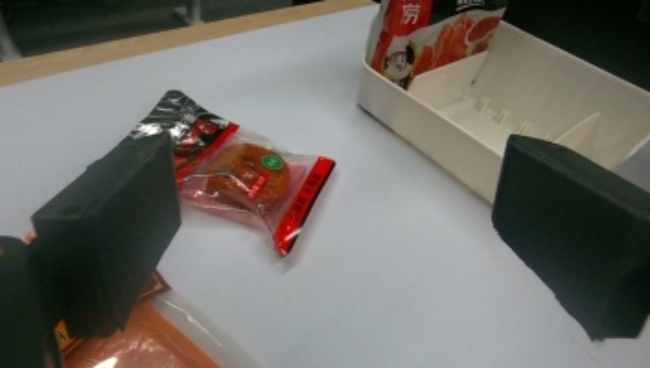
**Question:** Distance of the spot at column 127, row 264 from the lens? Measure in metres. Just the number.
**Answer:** 0.072

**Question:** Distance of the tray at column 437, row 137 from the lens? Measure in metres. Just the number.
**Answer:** 0.345

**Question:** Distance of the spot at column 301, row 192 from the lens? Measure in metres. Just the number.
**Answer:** 0.295

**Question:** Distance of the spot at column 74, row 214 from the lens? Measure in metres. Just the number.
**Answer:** 0.062

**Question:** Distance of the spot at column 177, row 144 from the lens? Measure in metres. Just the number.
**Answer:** 0.311

